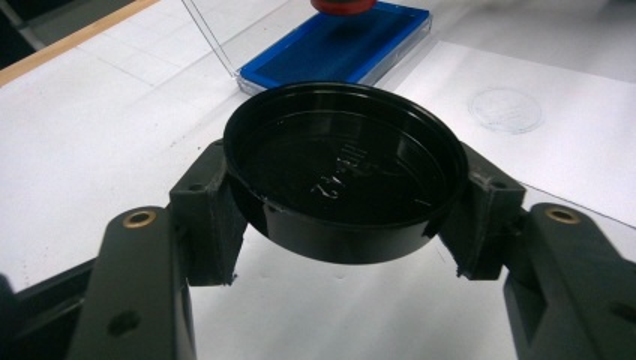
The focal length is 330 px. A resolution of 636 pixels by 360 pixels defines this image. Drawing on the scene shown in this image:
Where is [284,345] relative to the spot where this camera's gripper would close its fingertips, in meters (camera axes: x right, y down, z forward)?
(-0.019, 0.074, 0.028)

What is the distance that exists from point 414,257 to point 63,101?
1.047 ft

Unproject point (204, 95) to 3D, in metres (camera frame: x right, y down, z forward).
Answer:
(-0.090, -0.068, 0.258)

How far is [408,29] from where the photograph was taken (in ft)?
0.812

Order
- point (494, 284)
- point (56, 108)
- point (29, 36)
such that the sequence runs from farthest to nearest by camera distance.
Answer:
point (29, 36) > point (56, 108) > point (494, 284)

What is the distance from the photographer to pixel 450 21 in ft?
0.888

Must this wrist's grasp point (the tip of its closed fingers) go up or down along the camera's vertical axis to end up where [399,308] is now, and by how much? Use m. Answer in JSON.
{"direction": "down", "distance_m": 0.059}

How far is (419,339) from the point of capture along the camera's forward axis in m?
0.130

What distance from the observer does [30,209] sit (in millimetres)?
208

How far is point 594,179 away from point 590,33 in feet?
0.460

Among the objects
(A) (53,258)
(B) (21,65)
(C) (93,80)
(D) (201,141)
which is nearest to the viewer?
(A) (53,258)

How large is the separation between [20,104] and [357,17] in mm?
311

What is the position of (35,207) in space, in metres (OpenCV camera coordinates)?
(-0.182, 0.018, 0.208)

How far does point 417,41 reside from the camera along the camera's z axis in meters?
0.255

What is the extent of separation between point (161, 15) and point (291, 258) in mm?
351

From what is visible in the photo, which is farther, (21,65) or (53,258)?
(21,65)

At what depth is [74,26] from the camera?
140.5 centimetres

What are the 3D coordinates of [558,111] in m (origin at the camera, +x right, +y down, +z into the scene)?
(0.143, -0.041, 0.192)

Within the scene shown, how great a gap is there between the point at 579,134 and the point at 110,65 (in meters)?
0.383

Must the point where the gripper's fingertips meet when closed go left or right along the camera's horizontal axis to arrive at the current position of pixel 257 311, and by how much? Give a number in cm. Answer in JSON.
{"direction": "left", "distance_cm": 3.2}

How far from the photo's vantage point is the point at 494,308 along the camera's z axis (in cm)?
13.3

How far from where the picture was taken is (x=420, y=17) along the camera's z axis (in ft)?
0.832

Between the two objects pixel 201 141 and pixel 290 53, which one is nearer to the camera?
pixel 201 141

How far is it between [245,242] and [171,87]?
0.173 meters

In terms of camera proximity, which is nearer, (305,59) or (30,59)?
(305,59)

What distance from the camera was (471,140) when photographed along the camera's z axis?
0.189 meters

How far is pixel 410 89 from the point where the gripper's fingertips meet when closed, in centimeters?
14.3
